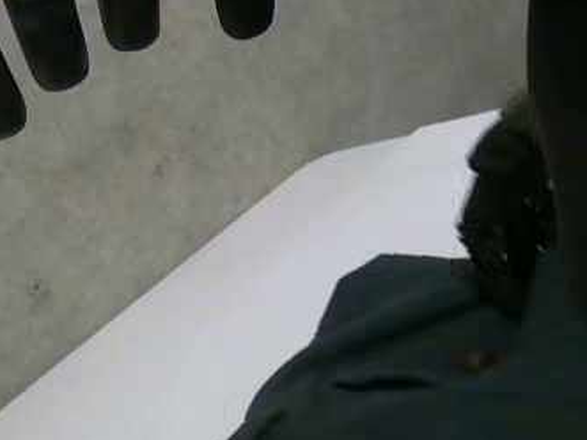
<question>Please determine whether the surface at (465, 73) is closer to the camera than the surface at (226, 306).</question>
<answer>no</answer>
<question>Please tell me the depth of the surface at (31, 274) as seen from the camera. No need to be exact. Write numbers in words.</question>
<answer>six hundred ninety-two millimetres</answer>
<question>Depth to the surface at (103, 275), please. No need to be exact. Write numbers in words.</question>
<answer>seven hundred forty-seven millimetres</answer>
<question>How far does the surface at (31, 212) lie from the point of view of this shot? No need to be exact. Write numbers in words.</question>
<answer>six hundred ninety-eight millimetres</answer>
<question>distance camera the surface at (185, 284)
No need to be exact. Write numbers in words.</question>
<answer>seven hundred thirty-nine millimetres</answer>
